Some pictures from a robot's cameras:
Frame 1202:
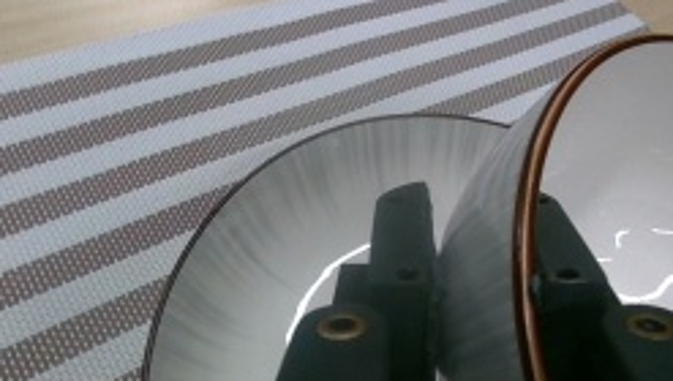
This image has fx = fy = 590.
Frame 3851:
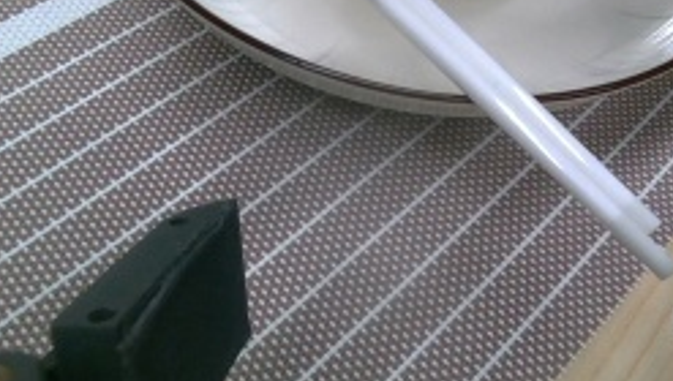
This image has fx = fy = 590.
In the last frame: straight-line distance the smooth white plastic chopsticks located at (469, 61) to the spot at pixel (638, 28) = 86 mm
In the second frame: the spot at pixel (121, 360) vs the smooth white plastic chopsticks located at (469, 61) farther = the smooth white plastic chopsticks located at (469, 61)
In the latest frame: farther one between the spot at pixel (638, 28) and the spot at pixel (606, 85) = the spot at pixel (638, 28)
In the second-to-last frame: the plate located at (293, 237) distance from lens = 190 mm
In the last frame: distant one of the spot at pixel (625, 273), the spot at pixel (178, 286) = the spot at pixel (625, 273)
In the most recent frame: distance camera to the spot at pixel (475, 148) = 151 mm
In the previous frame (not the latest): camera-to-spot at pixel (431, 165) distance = 208 mm
